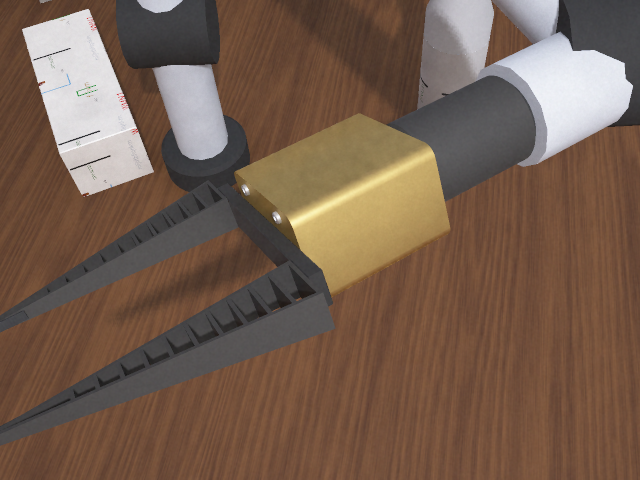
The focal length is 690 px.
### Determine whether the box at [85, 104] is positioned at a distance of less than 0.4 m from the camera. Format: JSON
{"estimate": false}

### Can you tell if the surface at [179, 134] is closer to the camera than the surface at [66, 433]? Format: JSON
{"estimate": false}

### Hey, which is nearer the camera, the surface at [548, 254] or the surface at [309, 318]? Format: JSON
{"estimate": "surface at [309, 318]"}

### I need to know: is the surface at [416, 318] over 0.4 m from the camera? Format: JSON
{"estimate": true}

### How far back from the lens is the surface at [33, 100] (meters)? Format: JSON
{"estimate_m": 0.78}

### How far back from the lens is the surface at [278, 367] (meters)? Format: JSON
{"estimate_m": 0.58}

